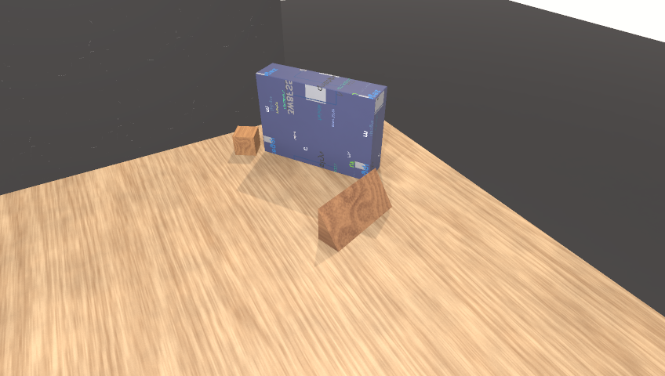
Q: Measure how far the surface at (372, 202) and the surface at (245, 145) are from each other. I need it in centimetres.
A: 23.6
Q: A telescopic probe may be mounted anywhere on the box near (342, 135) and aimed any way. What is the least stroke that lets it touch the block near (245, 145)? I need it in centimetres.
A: 1.1
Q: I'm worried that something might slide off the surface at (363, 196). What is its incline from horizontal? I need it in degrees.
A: 57
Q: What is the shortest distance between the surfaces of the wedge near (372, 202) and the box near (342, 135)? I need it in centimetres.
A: 3.3
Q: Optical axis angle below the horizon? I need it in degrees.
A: 38
